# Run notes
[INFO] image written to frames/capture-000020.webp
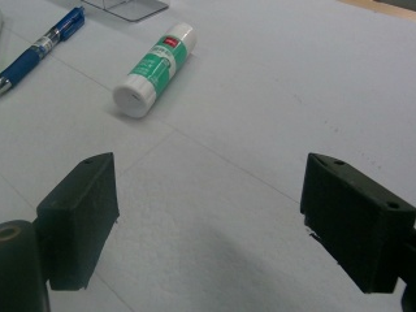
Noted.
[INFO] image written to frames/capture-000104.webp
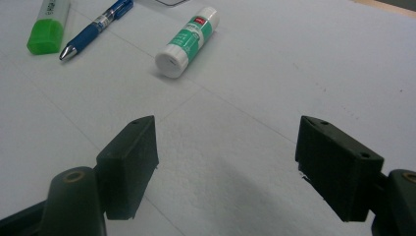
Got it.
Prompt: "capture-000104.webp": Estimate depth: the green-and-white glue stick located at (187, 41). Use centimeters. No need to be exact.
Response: The camera is 18 cm from the green-and-white glue stick located at (187, 41).

